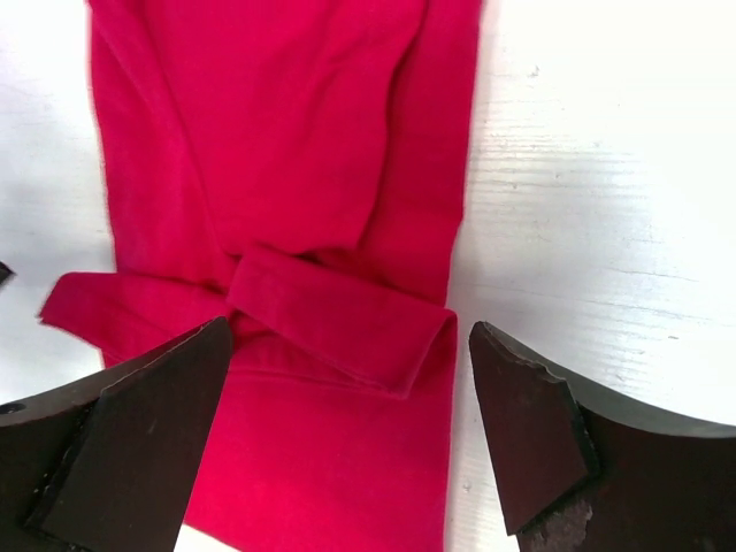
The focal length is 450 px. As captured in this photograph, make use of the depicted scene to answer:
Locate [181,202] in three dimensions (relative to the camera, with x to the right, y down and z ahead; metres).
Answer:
(-0.098, -0.042, 0.234)

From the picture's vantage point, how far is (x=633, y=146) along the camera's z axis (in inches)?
6.41

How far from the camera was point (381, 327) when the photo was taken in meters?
0.187

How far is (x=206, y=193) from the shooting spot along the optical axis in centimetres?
22.7

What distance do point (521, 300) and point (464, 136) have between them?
0.071 metres

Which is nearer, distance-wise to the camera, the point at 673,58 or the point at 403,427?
the point at 673,58

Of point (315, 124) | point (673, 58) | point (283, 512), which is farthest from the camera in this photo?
point (283, 512)

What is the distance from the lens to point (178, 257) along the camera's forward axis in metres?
0.243

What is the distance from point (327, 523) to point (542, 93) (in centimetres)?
23.6

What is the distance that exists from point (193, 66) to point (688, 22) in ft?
0.670

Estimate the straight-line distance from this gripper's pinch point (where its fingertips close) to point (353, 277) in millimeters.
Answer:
54

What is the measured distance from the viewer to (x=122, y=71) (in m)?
0.235

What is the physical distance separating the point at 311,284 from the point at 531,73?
0.124 metres

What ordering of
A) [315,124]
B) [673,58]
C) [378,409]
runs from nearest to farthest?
[673,58] < [315,124] < [378,409]

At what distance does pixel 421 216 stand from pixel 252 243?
8.5cm

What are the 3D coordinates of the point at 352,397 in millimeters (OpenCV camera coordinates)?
(-8, 57, 226)

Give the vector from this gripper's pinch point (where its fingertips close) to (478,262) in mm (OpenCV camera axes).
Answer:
(54, -25, 43)

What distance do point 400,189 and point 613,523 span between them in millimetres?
148

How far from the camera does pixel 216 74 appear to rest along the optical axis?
8.38 inches

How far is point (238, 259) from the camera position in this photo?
0.735 feet

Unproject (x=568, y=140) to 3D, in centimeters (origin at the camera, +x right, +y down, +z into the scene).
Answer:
(7.6, -5.4, 17.1)

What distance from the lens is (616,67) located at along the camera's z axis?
0.525 ft

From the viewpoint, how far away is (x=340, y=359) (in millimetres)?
185

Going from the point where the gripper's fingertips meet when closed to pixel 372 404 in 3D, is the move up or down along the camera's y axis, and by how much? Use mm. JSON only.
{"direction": "down", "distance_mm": 43}

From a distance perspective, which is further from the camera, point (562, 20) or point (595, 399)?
point (562, 20)

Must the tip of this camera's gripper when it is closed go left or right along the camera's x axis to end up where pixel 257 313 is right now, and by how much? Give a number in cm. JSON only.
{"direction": "left", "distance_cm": 4.5}

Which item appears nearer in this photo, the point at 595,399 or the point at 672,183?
the point at 595,399
